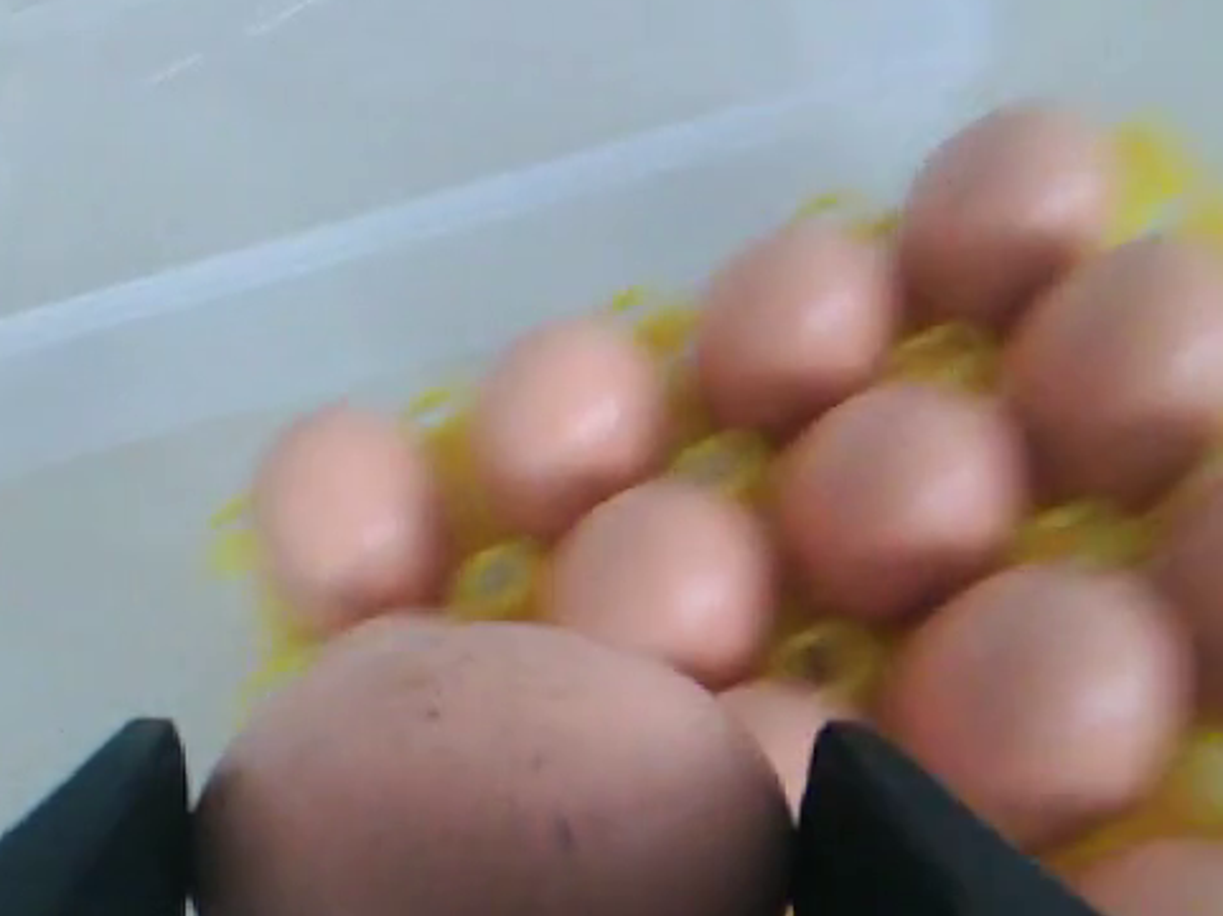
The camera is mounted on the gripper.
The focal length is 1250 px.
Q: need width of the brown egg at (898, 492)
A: Just about 5.0 centimetres.
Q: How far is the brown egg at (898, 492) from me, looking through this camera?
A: I'd say 22.4 centimetres.
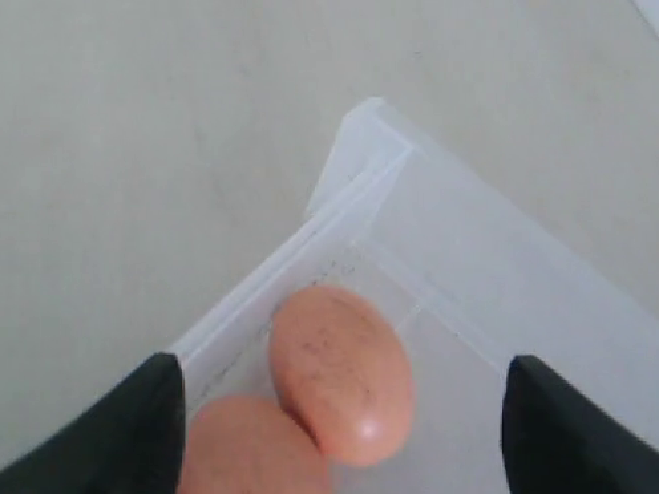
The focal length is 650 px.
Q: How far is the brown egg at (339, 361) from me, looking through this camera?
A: I'd say 19.4 centimetres.
